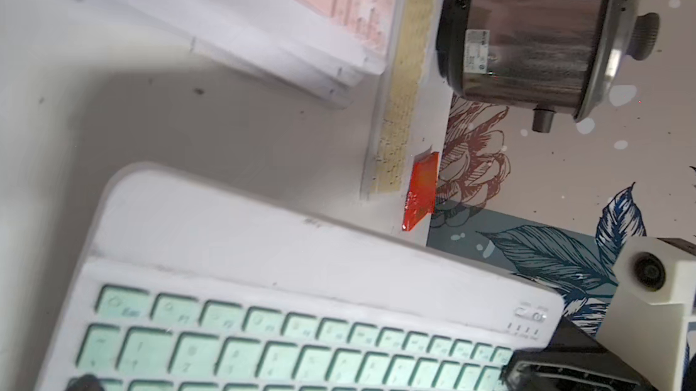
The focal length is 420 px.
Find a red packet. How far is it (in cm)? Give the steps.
Pixel: (420, 196)
Endpoints: (416, 224), (428, 152)
Size in the image = sqrt((428 - 416)^2 + (224 - 152)^2) = 73 px
Real size: about 9.1 cm
Depth = focal length * real size / size in the image = 420 * 9.1 / 73 = 52.4 cm
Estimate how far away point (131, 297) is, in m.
0.125
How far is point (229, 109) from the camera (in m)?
0.199
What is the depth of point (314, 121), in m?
0.276
